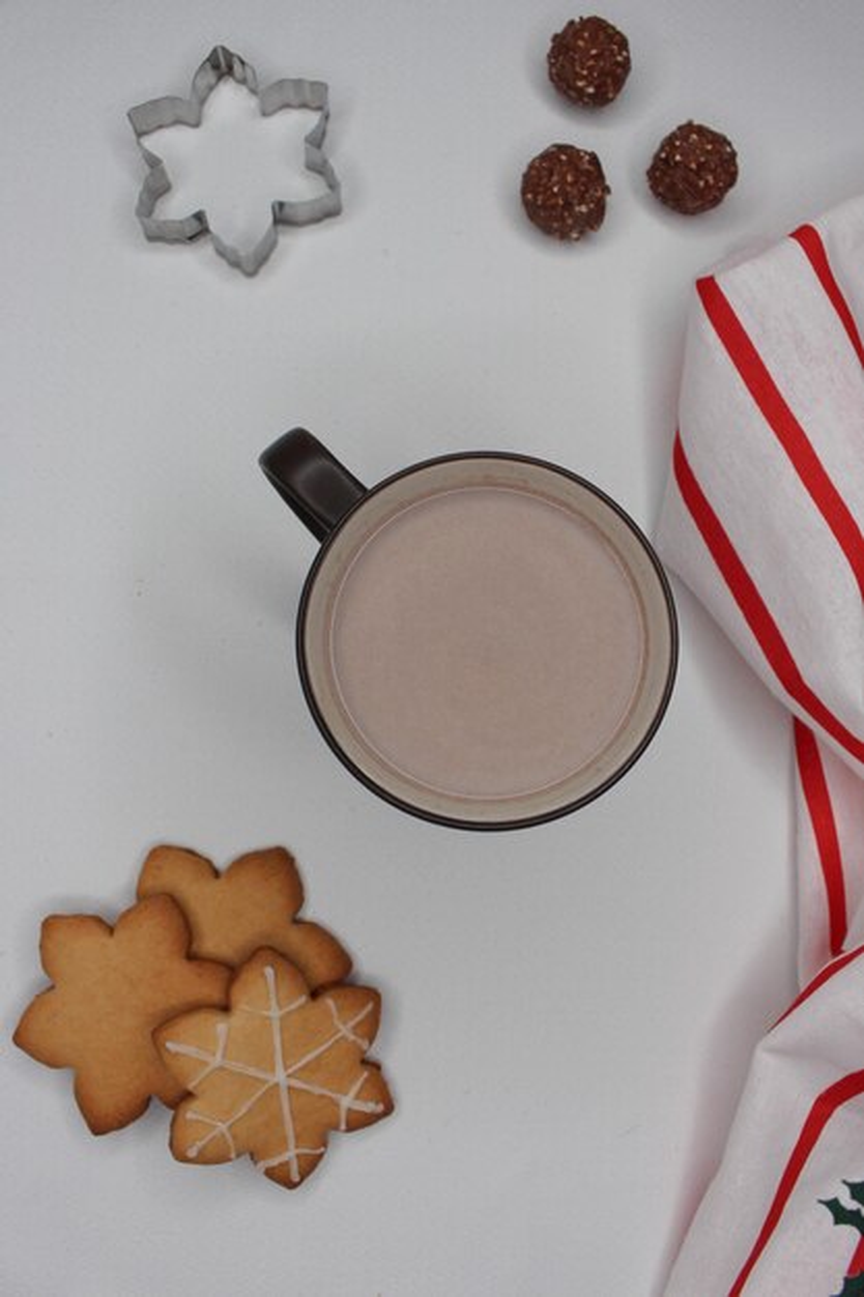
**Question:** Exceeds 40 mm in width: the chocolate truffle at (564,191)?
**Answer:** No.

**Question:** How wide must the gripper open to fit around the mug of hot chocolate at (477,632)? [millimetres] Number only.
**Answer:** 97

**Question:** Depth to the chocolate truffle at (564,191), please. [millimetres] Number only.
**Answer:** 621

**Question:** check: width of the gingerbread cookie at (274,1072) < 140 mm?
**Answer:** Yes.

**Question:** Determine the physical width of the dark mug rim at (452,819). [millimetres] Number only.
**Answer:** 97

**Question:** Could you tell me whether the star-shaped cookie at (117,1005) would fit into a gap 40 mm wide?
**Answer:** No.

**Question:** What gripper opening do I need for the metal cookie cutter at (193,119)? [millimetres] Number only.
**Answer:** 61

**Question:** what's the real distance the dark mug rim at (452,819) to the chocolate truffle at (564,191)
[millimetres] Number only.
**Answer:** 182

